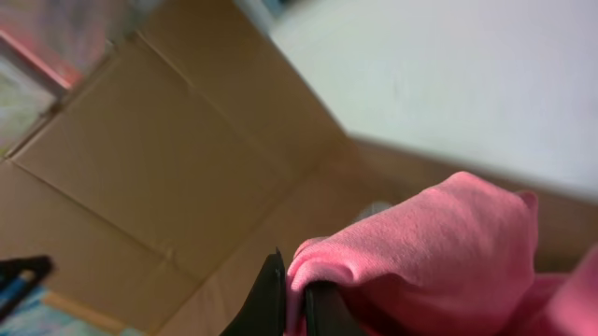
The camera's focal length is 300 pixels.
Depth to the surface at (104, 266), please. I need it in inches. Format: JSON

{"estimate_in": 30}

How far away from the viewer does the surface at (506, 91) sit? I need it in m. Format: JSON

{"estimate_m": 0.35}

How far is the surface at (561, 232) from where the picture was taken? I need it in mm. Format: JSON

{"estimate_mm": 363}

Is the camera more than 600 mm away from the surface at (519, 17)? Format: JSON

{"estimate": false}

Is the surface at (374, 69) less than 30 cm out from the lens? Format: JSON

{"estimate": false}

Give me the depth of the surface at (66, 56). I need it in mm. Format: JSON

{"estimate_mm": 644}

